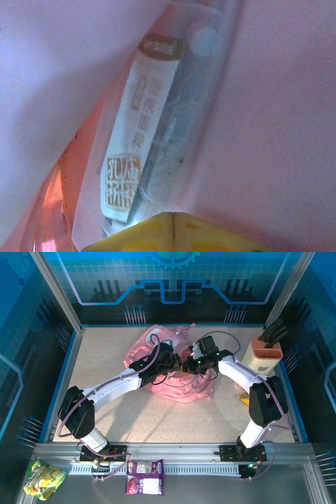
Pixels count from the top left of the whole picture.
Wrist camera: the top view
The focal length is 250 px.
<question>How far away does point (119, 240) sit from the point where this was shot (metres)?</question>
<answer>Approximately 0.069 metres.</answer>
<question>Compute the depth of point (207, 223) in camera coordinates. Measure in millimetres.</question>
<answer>Approximately 78 millimetres.</answer>
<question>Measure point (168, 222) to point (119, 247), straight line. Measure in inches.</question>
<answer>Approximately 0.7 inches.</answer>
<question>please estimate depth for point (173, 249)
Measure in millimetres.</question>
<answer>Approximately 63 millimetres.</answer>
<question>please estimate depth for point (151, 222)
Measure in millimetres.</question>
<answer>Approximately 79 millimetres.</answer>
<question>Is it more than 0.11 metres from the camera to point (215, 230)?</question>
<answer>No.</answer>
